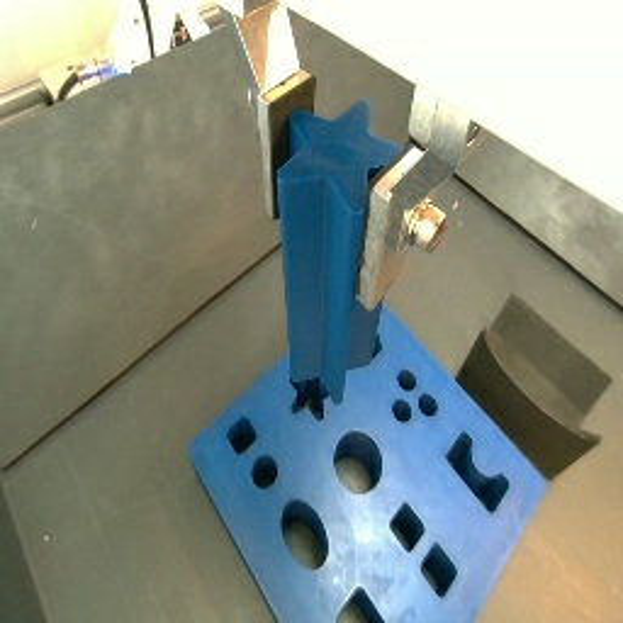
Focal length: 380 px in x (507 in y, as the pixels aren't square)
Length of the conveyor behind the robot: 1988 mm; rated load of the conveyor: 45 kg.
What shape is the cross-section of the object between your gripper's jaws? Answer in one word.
Star
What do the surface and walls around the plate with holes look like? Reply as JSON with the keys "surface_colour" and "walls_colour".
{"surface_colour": "grey", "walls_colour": "grey"}
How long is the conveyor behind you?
The conveyor behind me is 1988 mm long.
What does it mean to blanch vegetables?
Boil briefly, then cool in ice water
Give me the range from the camera to the blue block at x=378, y=487. In meters, please. Just the number.
0.324
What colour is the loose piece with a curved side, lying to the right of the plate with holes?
Dark grey
